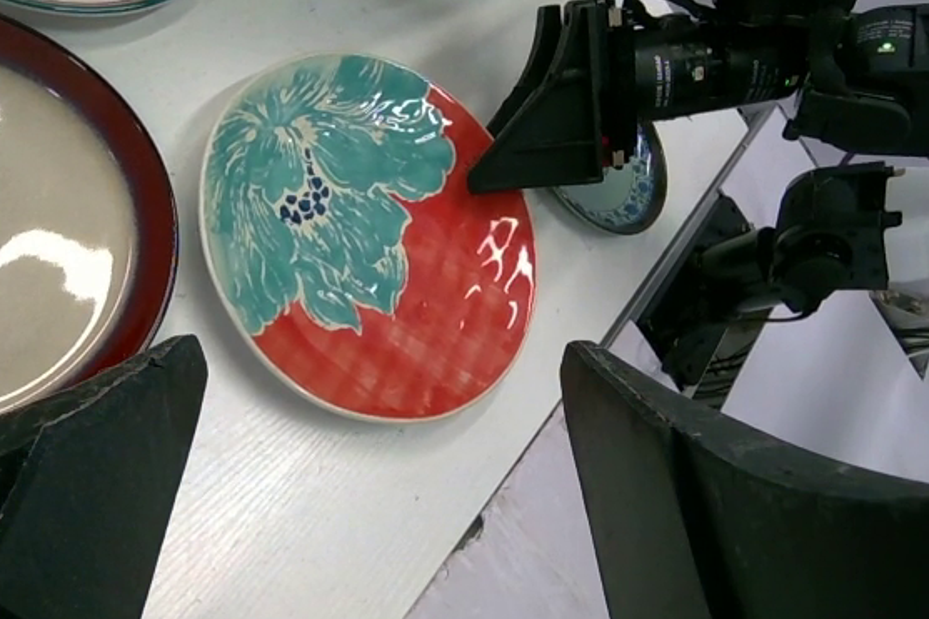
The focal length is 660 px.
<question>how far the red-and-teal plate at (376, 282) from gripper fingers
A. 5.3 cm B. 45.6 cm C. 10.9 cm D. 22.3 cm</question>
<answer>D</answer>
